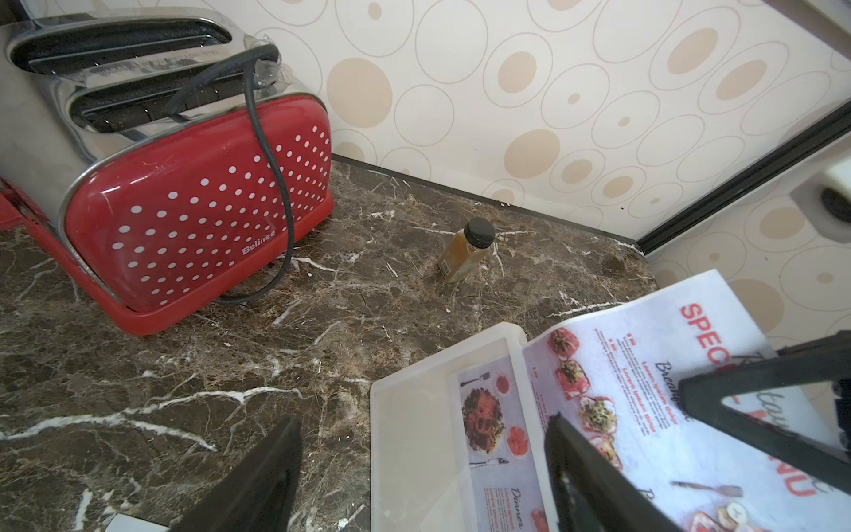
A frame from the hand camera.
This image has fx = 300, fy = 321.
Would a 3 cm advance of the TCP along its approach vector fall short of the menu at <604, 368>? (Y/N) Y
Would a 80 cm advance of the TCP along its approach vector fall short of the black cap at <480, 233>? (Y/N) N
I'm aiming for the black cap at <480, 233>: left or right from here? Right
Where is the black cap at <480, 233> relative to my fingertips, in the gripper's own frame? Right: 8.0 cm / down: 6.0 cm / forward: 31.8 cm
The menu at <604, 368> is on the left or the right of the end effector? Right
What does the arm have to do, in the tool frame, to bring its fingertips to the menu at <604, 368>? Right: 10.4 cm / down: 3.8 cm / forward: 6.4 cm
